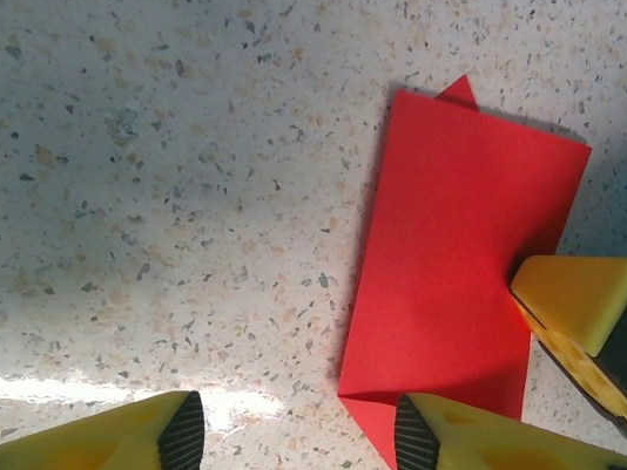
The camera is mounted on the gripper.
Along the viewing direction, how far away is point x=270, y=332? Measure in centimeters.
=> approx. 13.9 cm
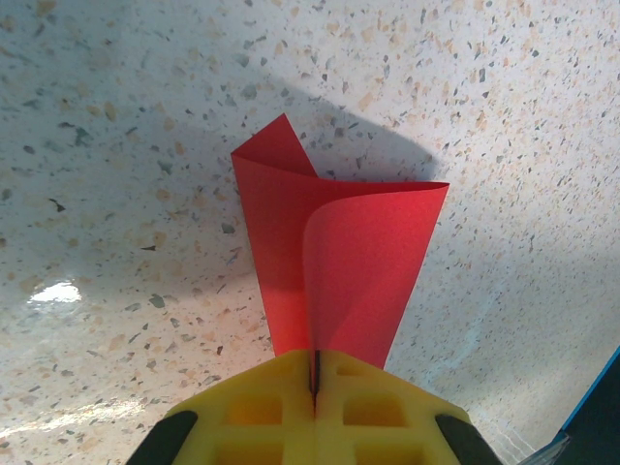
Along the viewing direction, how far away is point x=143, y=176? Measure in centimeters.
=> approx. 8.4 cm
